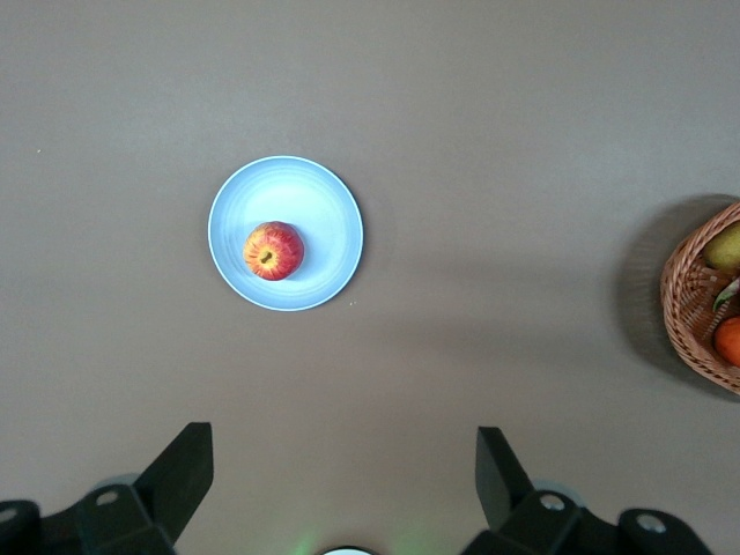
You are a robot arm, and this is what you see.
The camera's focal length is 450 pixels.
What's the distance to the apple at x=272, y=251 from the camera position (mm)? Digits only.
537
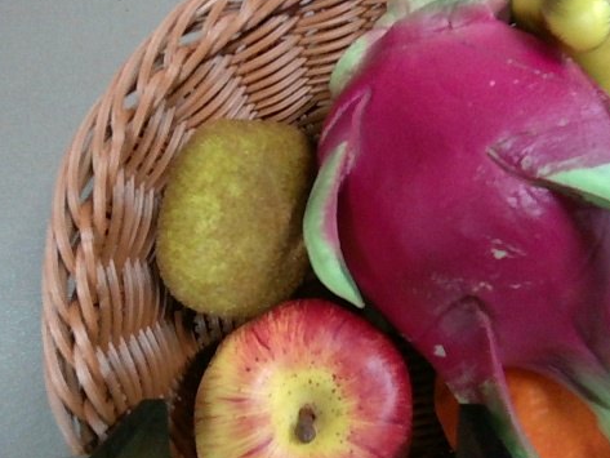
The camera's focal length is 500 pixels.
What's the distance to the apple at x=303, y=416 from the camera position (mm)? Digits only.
146
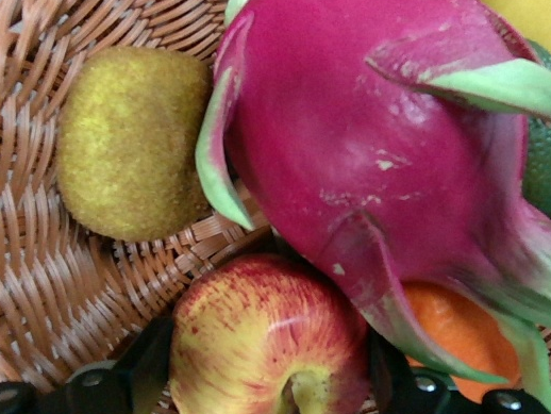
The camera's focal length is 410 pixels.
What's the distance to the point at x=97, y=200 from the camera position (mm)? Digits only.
129
